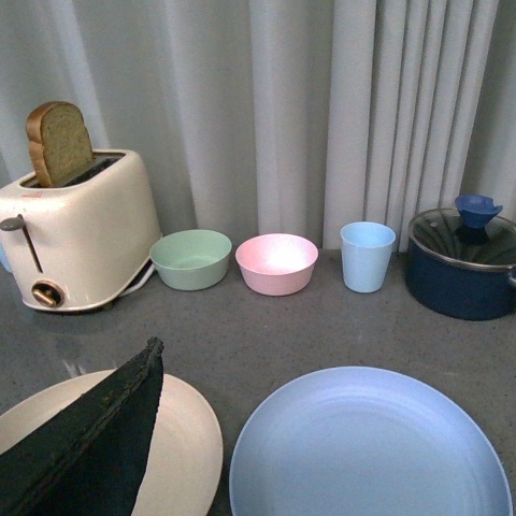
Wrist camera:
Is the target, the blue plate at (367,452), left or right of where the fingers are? Right
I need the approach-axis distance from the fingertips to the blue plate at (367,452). 0.17 metres
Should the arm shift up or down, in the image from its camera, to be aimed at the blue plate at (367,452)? Down
